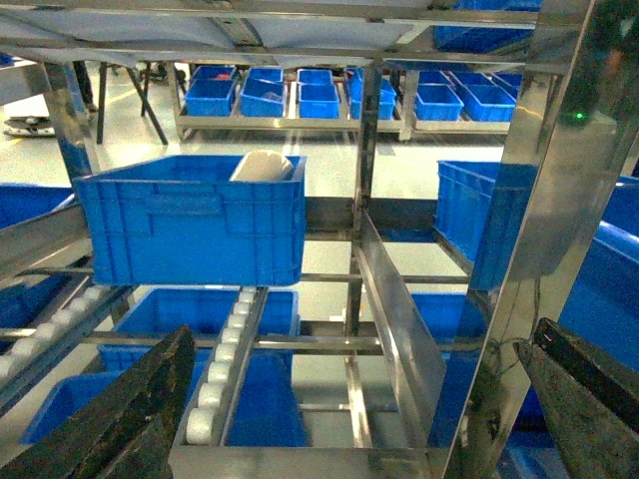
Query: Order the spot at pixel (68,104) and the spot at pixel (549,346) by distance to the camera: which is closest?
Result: the spot at pixel (549,346)
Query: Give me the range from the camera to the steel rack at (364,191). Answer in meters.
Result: 0.962 m
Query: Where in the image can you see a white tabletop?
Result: not in frame
